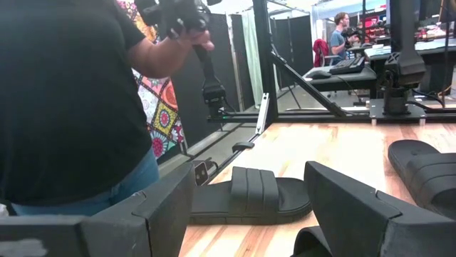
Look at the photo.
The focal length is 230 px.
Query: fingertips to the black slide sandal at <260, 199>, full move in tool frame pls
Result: 3.7 cm to the right; 17.1 cm down; 20.1 cm forward
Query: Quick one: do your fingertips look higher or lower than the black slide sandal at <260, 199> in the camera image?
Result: higher
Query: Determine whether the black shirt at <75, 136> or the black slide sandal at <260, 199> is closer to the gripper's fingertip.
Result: the black slide sandal
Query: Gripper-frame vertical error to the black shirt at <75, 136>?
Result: 10.9 cm down
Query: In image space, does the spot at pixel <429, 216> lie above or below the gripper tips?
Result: below
